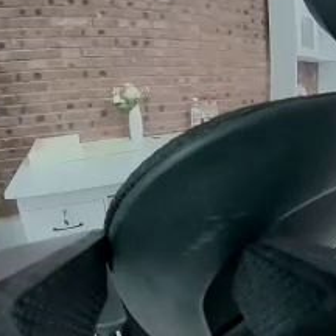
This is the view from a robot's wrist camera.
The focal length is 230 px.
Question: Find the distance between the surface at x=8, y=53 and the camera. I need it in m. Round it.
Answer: 1.01

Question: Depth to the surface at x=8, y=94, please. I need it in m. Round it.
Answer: 1.09

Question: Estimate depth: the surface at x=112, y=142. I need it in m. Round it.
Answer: 1.34

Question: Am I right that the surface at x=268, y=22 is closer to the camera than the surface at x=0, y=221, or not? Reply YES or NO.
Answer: NO.

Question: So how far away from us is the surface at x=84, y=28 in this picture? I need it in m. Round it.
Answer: 1.13

